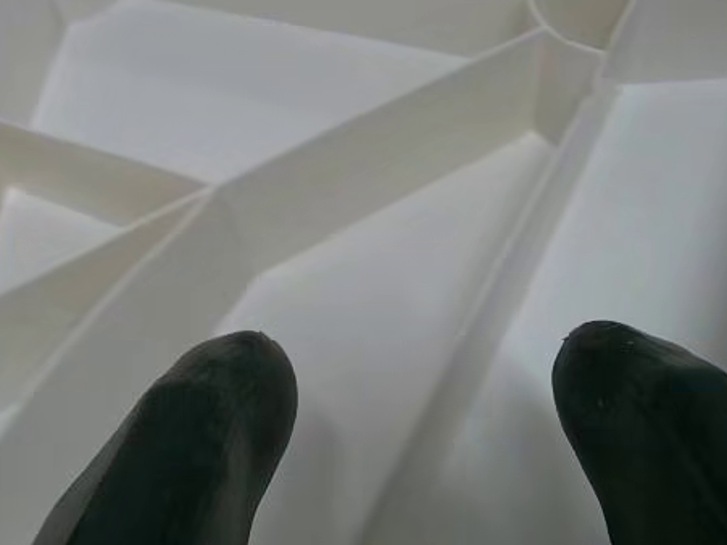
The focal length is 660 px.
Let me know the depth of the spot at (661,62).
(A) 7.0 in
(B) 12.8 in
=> (A)
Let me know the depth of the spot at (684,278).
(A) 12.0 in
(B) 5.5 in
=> (B)
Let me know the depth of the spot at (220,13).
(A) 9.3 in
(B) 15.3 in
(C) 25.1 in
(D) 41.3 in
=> (A)
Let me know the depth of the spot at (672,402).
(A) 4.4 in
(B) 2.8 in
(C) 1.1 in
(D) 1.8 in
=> (B)
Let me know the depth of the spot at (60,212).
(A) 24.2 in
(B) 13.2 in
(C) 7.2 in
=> (C)
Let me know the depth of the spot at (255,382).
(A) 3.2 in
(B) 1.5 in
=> (A)
